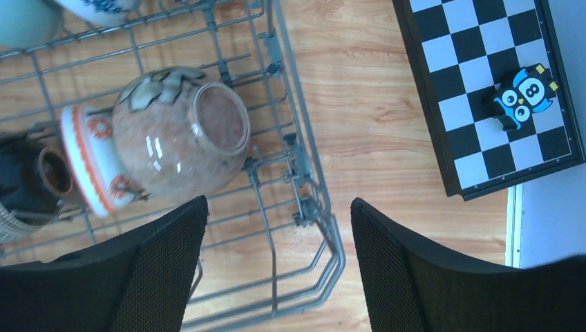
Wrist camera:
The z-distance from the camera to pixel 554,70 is 14 inches.
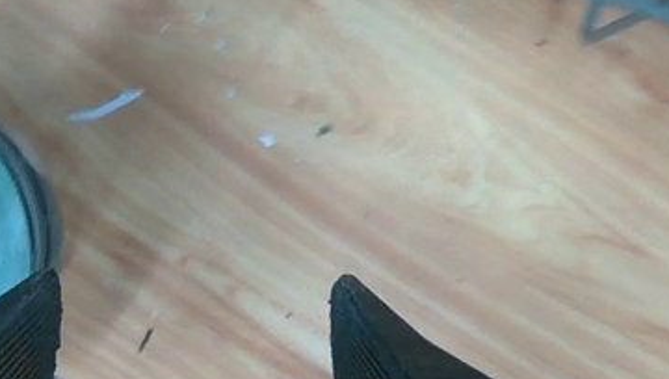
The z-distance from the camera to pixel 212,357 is 13 inches.
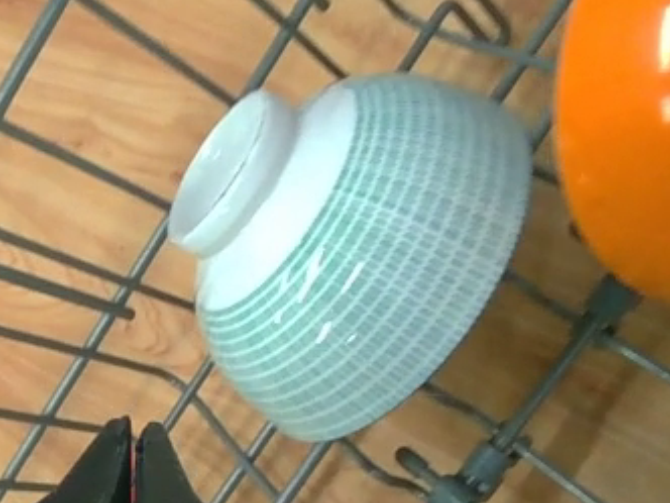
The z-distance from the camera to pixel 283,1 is 16 inches.
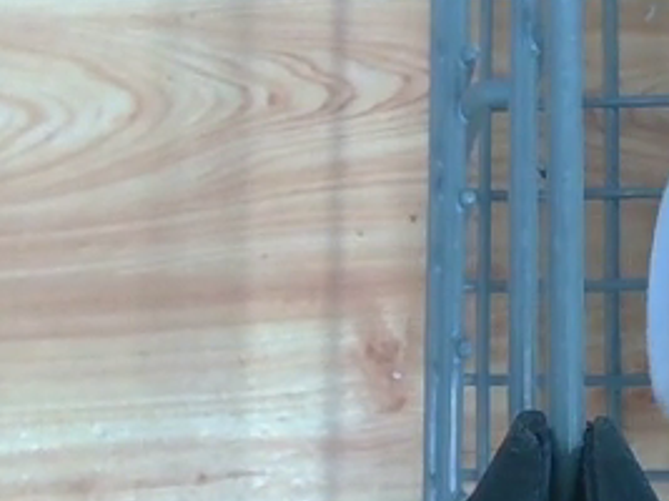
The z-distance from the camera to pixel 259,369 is 15 inches.
